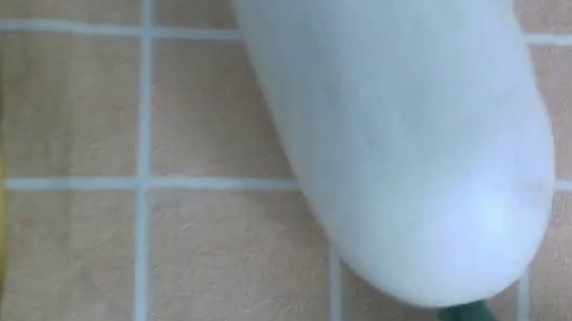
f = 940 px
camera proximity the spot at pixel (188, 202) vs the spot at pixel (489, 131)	spot at pixel (489, 131)
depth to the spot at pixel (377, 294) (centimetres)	24.4
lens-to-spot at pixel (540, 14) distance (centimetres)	26.8
